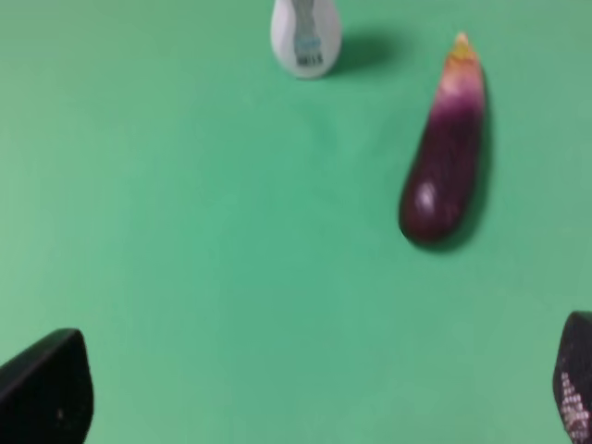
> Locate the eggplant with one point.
x=444, y=157
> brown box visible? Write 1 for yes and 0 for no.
0
